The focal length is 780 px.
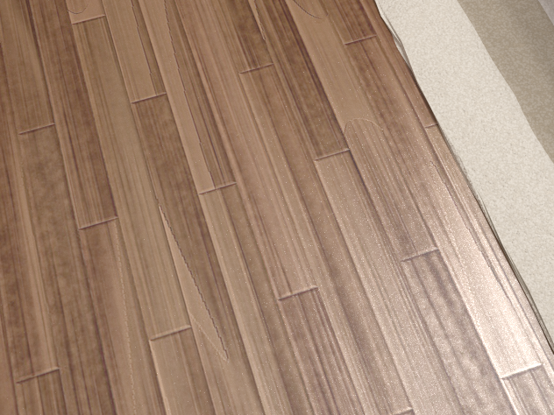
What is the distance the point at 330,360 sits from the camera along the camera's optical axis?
4.77 feet

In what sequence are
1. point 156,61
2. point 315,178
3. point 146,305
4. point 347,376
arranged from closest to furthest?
point 347,376
point 146,305
point 315,178
point 156,61

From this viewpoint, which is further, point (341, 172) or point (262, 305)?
point (341, 172)

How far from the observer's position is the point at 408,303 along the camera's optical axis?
59.1 inches

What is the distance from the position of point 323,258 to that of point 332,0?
0.71 metres

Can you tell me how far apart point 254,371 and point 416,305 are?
34 centimetres

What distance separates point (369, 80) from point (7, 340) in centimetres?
95

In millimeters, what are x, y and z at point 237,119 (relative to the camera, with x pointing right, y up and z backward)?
(-89, 197, -1748)

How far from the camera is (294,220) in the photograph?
161cm

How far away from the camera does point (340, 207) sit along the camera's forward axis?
162 centimetres

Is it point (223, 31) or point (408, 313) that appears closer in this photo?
point (408, 313)

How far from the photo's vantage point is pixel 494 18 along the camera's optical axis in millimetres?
1841

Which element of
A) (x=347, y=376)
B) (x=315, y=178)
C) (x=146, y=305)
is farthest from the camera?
(x=315, y=178)

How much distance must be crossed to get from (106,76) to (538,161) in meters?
0.99

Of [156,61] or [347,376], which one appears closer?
[347,376]

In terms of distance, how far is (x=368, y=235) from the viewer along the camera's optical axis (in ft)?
5.18

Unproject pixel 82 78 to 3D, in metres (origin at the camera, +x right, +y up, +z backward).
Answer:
(-0.45, 0.30, -1.83)

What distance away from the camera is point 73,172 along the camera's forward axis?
1.70 metres

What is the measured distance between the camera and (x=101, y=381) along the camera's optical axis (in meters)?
1.46

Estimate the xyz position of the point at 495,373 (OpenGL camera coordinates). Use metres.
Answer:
(0.40, -0.31, -1.42)

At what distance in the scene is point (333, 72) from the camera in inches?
70.8

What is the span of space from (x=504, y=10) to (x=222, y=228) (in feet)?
2.85

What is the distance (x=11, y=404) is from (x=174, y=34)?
0.92 m
